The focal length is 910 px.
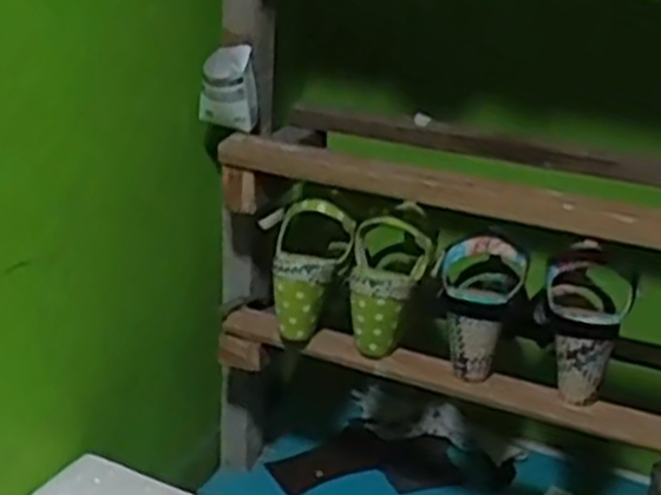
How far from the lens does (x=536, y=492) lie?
1.148 metres

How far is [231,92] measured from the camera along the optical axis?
36.44 inches

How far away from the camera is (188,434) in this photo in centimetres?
108.5

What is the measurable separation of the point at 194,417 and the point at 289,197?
32.6 cm

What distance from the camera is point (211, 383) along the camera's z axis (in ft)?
3.681

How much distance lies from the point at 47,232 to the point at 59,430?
0.686ft

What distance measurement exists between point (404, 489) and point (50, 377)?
48.7 cm

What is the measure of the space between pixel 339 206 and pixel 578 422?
0.311 metres

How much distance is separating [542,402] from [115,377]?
1.467ft

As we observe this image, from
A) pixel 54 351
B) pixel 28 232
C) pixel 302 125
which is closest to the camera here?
pixel 28 232

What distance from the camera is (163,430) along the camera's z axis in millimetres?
1054

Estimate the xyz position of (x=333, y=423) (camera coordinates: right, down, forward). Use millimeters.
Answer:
(4, 250, 1287)

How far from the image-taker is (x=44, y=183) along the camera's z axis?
0.795m

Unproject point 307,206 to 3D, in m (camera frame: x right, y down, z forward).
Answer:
(-0.024, -0.042, 0.936)

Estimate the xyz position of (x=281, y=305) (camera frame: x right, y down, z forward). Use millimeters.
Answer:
(-50, 59, 921)

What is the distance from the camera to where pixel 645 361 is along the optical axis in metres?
1.004

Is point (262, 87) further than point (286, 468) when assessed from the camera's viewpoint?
No

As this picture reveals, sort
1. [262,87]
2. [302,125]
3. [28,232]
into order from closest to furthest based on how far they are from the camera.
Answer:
1. [28,232]
2. [262,87]
3. [302,125]

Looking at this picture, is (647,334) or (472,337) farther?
(647,334)

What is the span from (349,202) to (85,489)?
37.7 cm

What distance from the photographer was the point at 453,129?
3.312 feet

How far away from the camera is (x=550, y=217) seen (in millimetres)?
811
